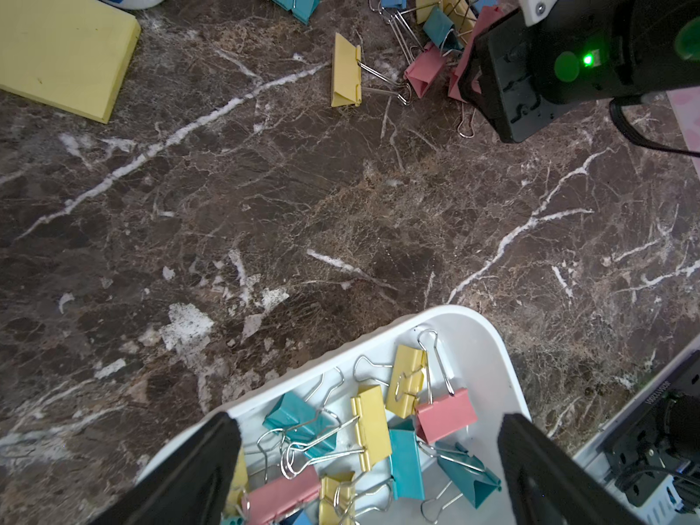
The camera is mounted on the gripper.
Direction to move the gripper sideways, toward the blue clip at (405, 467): right.
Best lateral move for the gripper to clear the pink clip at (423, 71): left.
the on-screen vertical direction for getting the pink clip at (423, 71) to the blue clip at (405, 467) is down
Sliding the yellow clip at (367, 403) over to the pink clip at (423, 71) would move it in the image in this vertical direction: up.
